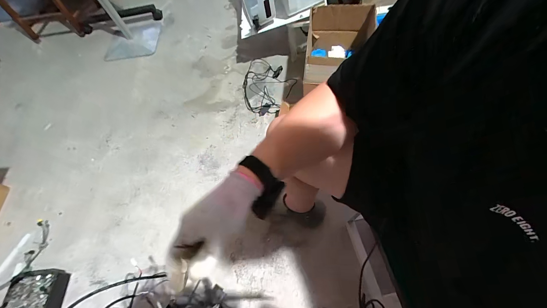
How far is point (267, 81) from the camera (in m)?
1.146
